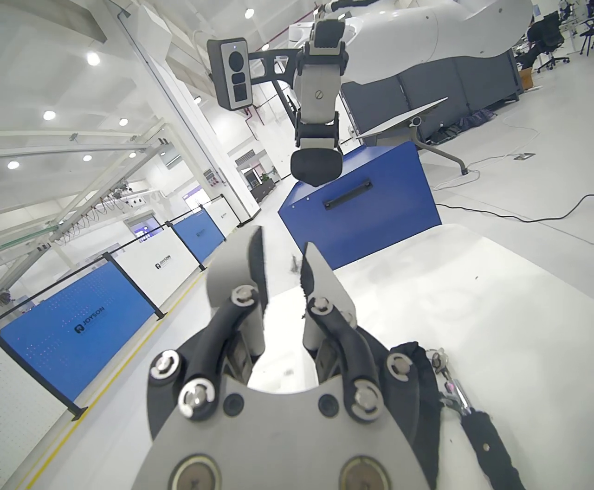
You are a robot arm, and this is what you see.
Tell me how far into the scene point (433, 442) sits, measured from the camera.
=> I'd say 204 millimetres.
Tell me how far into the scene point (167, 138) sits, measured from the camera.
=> I'd say 5524 millimetres.
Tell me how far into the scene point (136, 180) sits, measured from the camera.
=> I'd say 6193 millimetres.
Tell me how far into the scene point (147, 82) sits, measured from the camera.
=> I'd say 4481 millimetres.
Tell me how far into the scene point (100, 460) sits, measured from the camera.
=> I'd say 1290 millimetres.
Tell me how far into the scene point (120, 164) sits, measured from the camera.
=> I'd say 5488 millimetres.
